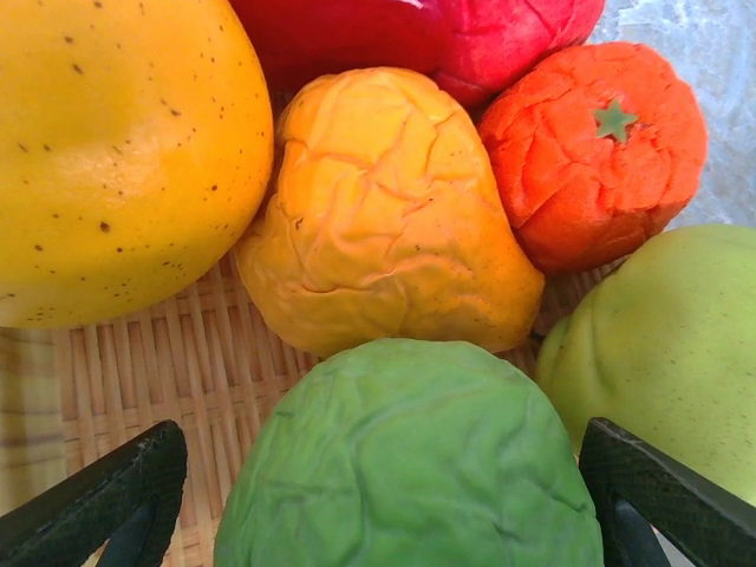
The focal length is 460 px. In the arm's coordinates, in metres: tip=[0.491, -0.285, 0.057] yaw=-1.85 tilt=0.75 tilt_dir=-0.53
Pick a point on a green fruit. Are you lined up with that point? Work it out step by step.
Green fruit: at (408, 473)
Spot straight below the gripper: (383, 445)
Offset right in the image ≈ -0.004 m
Offset up in the image ≈ -0.001 m
Image right, in the arm's axes = (cos(yaw), sin(yaw)) = (cos(-1.85), sin(-1.85)) = (-0.276, -0.961)
Image up, in the arm's axes = (-sin(yaw), cos(yaw)) = (0.961, -0.276)
Move = offset right × image right + offset up × image up = -0.004 × (-0.276, -0.961) + (-0.001) × (0.961, -0.276) = (0.000, 0.004) m
Target = tip + move = (0.491, -0.285) + (0.000, 0.004) = (0.491, -0.281) m
Length of the move = √(0.000² + 0.004²) = 0.004 m
Lined up (within 0.02 m)? 0.004 < 0.02, so yes
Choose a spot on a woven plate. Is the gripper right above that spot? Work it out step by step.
Woven plate: at (142, 366)
Spot straight below the gripper: (383, 445)
Offset right in the image ≈ -0.057 m
Offset up in the image ≈ 0.018 m
Image right, in the arm's axes = (cos(yaw), sin(yaw)) = (cos(-1.85), sin(-1.85)) = (-0.276, -0.961)
Image up, in the arm's axes = (-sin(yaw), cos(yaw)) = (0.961, -0.276)
Move = offset right × image right + offset up × image up = -0.057 × (-0.276, -0.961) + 0.018 × (0.961, -0.276) = (0.033, 0.050) m
Target = tip + move = (0.491, -0.285) + (0.033, 0.050) = (0.524, -0.235) m
Length of the move = √(0.033² + 0.050²) = 0.060 m
Lined up (within 0.02 m)? 0.060 ≥ 0.02, so no
